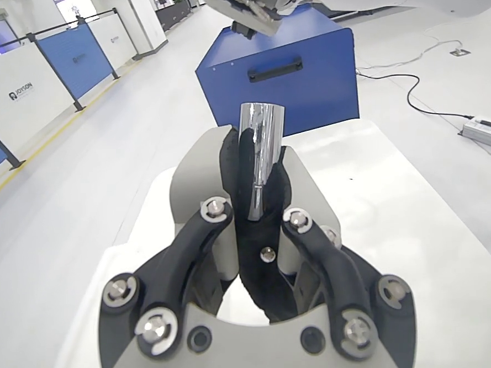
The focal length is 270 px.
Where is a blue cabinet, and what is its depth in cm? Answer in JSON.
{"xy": [279, 77], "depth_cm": 68.4}
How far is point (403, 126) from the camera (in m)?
1.570
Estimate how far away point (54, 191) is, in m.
2.126
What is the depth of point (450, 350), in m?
0.268
